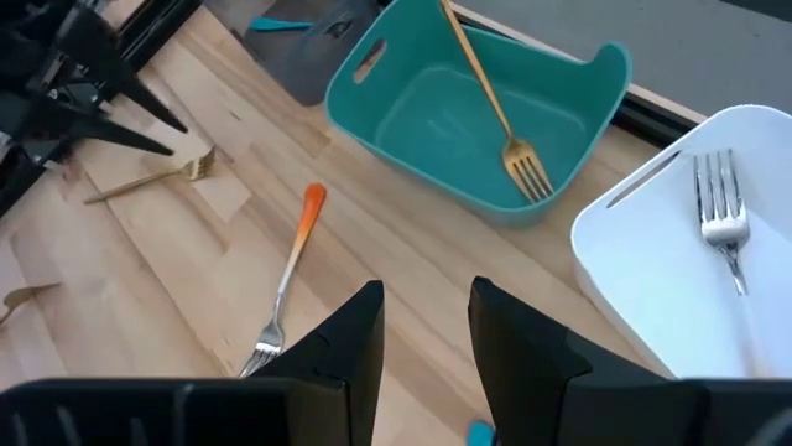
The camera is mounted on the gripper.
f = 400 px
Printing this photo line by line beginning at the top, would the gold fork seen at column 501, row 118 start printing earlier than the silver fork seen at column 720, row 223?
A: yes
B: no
A: yes
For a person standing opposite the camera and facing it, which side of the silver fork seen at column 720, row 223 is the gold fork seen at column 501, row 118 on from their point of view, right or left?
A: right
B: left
A: right
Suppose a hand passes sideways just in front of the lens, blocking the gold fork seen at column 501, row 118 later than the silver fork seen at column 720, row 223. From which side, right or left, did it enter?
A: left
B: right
B: right
